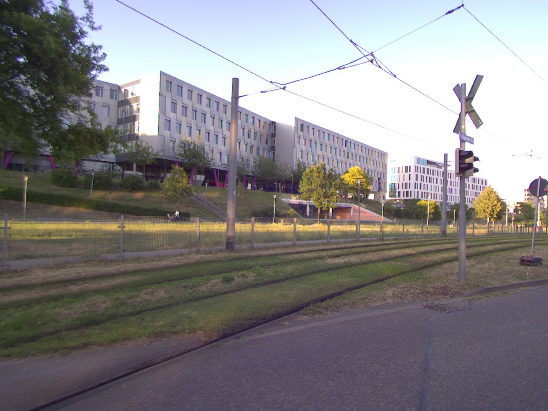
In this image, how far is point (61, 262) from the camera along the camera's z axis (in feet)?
27.8

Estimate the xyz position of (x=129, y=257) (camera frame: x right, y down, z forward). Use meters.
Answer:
(-4.07, 1.42, 9.72)

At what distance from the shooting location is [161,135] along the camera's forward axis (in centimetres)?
6690

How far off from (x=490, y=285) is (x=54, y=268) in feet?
32.0

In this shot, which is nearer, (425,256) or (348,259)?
(348,259)

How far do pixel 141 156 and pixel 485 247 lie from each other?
58.8 m

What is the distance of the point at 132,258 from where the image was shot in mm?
9561

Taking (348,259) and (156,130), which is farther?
(156,130)

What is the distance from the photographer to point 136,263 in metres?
8.81

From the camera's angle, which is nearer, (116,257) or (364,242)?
(116,257)

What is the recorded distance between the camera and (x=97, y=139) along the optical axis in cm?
1394

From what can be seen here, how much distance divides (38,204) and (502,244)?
1855 inches

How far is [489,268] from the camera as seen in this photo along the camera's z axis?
9351 millimetres

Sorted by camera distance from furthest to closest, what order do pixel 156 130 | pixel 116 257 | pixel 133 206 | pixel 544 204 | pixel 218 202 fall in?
pixel 156 130 > pixel 218 202 > pixel 133 206 > pixel 544 204 > pixel 116 257

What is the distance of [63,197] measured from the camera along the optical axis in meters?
43.3

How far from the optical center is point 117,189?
52.2 m

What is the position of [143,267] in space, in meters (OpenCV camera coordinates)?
(-3.13, 1.44, 8.24)

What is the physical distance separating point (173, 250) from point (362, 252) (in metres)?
6.63

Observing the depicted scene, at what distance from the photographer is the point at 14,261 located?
897 cm

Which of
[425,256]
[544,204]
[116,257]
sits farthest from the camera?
[544,204]

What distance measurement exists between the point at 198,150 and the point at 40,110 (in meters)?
57.9

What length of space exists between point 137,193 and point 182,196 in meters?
7.29

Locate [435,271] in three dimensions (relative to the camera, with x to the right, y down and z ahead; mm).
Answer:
(4244, 1670, 8696)
